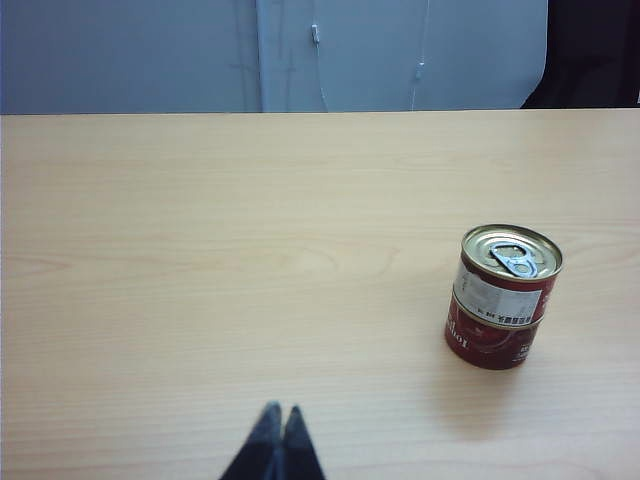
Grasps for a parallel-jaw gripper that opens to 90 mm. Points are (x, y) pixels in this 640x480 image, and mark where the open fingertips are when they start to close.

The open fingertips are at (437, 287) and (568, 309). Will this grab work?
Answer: Yes

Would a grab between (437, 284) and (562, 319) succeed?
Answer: Yes

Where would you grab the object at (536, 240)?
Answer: [[437, 271], [568, 309]]

